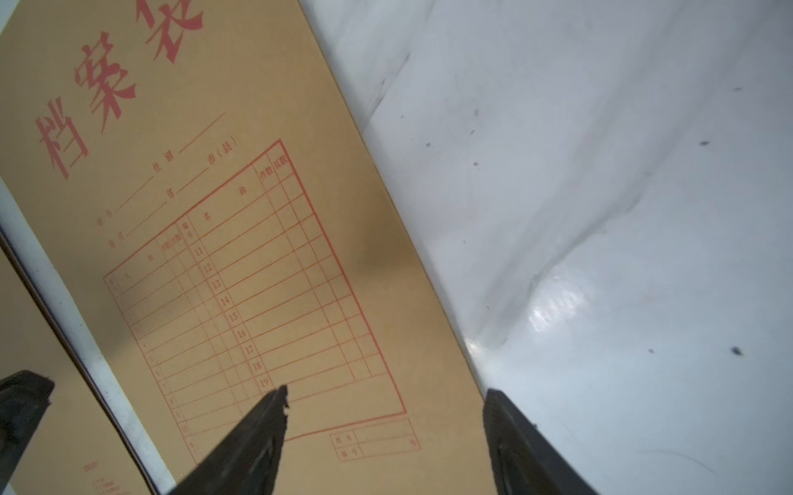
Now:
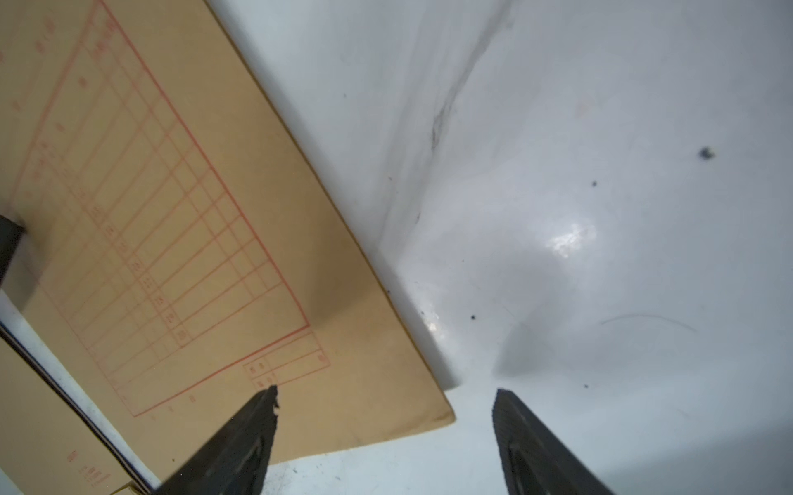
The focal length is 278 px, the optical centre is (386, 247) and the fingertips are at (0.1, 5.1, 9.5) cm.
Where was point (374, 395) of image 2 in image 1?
[453, 482]
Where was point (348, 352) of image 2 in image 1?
[437, 441]
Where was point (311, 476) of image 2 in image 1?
out of view
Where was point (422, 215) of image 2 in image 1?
[508, 340]
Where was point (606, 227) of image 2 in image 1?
[655, 381]
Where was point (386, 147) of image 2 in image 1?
[490, 285]
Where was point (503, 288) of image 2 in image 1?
[566, 408]
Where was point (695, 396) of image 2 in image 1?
out of view
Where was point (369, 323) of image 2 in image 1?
[465, 420]
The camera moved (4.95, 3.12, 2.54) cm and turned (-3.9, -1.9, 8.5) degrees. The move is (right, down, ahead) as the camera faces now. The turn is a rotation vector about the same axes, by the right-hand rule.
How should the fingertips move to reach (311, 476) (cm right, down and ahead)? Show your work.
In image 1: out of view, so can't triangulate
Depth by eye ≈ 15.4 cm
Right of the camera ≈ -4.2 cm
Down from the camera ≈ 11.9 cm
From the fingertips = (right, down, depth) - fingertips = (-4.2, 11.9, 15.4) - (0.1, 5.1, 9.5) = (-4.3, 6.8, 5.9) cm
If I closed now, would that point be between the fingertips? no
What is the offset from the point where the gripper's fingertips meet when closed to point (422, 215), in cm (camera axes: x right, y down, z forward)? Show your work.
In image 1: (508, 340)
Lens distortion: small
Without the rotation = (508, 340) rotated by (3.9, 1.9, -8.5) degrees = (528, 301)
Shift in x = 528 - 422 = 106 px
Pixels from centre = 528 - 386 = 142 px
Depth = (focal length · move right - pixels from centre · move ahead) / shift = (278 · 4.95 - 142 · 2.54) / 106 = (1376.1 - 360.68) / 106 = 1015.42 / 106 = 9.6 cm
Right of the camera = (x - centre x) · depth / focal length = (422 - 386) · 9.6 / 278 = 1.2 cm
Down from the camera = (y - centre y) · depth / focal length = (215 - 247) · 9.6 / 278 = -1.1 cm
From the fingertips = (right, down, depth) - fingertips = (1.2, -1.1, 9.6) - (0.1, 5.1, 9.5) = (1.1, -6.2, 0.1) cm
If I closed now, would that point be between the fingertips? no
